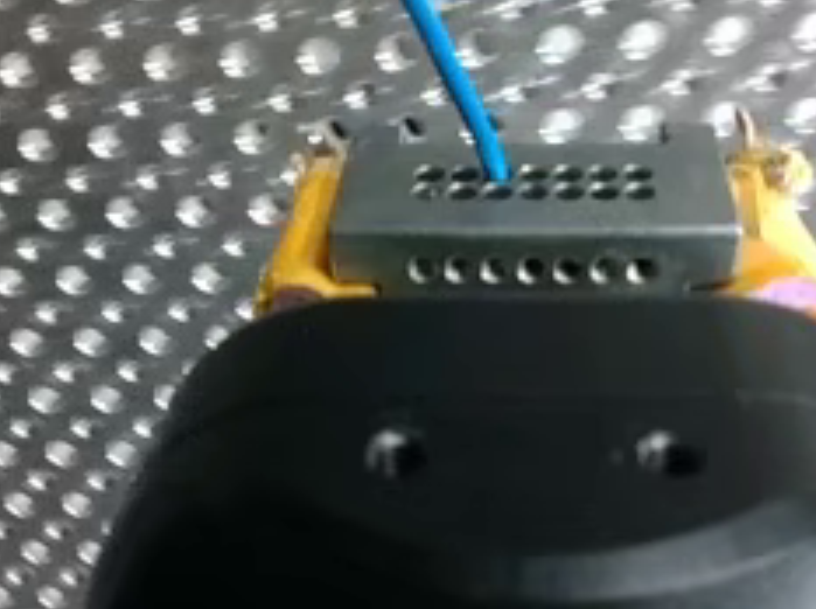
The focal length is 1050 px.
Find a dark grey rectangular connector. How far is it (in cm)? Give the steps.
Pixel: (614, 215)
Opposite edges: (333, 213), (736, 209)
Apparent size = √((736 − 333)² + (213 − 209)²) = 403 px
Real size ≈ 4.8 cm
Distance from the camera = focal length × real size ÷ apparent size = 1050 × 4.8 ÷ 403 = 12.5 cm
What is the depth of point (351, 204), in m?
0.126
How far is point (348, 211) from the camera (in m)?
0.125
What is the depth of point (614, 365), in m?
0.085
